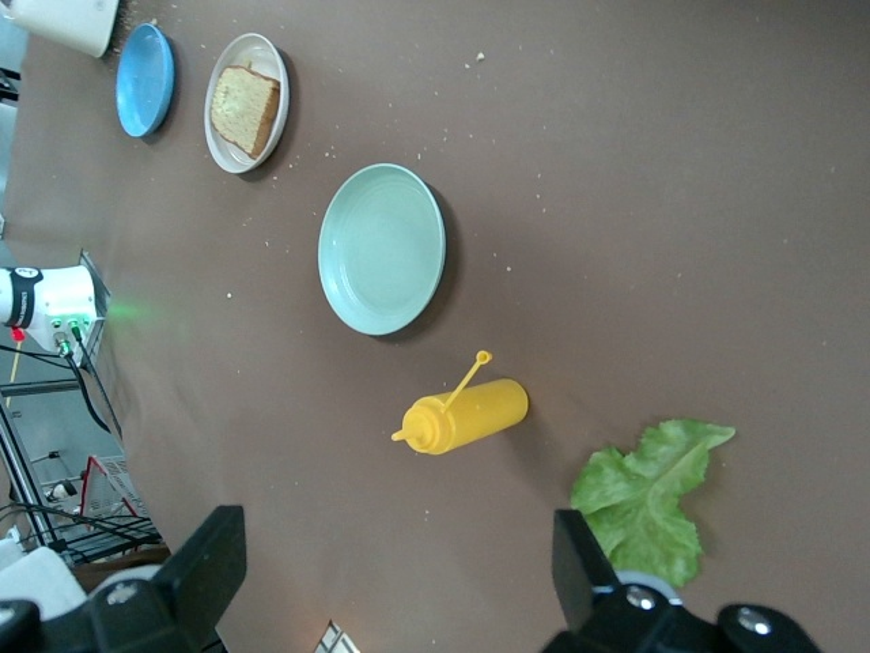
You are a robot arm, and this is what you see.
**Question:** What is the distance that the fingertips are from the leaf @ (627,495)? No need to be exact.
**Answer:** About 35 cm from the leaf @ (627,495).

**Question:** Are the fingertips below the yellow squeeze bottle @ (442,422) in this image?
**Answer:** Yes.

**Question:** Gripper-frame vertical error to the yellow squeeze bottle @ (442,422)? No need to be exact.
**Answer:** You'd move 4 cm down.

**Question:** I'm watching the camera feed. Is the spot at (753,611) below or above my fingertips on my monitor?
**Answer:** The spot at (753,611) appears below the fingertips in the picture.

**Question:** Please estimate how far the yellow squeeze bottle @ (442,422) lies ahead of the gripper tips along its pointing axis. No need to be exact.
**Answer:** Roughly 25 cm ahead of the tips.

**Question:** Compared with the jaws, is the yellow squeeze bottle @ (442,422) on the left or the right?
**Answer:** I'm going with right.

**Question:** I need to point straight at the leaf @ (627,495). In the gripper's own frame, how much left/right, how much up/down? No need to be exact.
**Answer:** Move the gripper 18 cm right and 12 cm down.

